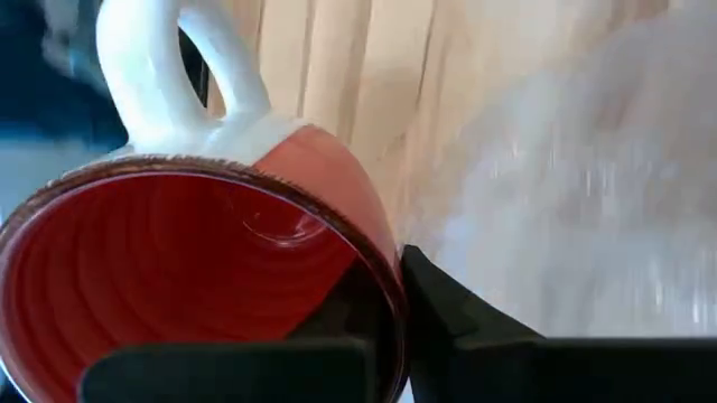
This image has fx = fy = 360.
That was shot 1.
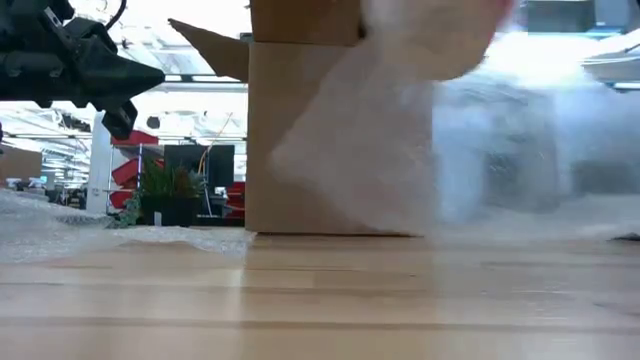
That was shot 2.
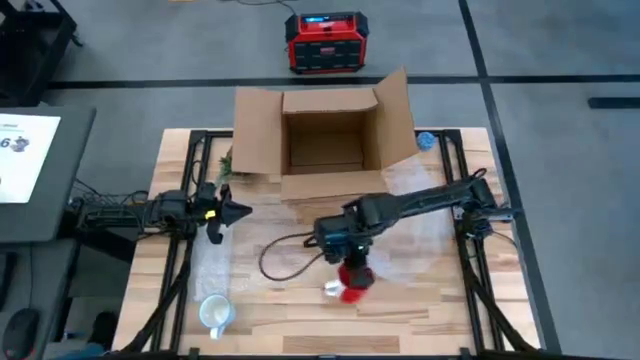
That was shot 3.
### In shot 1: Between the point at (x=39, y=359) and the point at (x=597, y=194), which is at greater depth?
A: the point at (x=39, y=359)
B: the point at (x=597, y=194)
B

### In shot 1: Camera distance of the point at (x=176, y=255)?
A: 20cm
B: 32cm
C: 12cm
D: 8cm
C

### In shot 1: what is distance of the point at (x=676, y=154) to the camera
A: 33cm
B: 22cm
B

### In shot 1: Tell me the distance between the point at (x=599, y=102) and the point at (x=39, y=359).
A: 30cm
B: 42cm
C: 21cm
A

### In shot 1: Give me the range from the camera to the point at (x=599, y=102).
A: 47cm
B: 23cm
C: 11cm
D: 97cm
B

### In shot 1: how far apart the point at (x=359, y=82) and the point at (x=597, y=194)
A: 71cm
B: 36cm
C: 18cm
C

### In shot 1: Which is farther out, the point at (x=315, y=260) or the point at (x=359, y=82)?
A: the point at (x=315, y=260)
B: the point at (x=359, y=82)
B

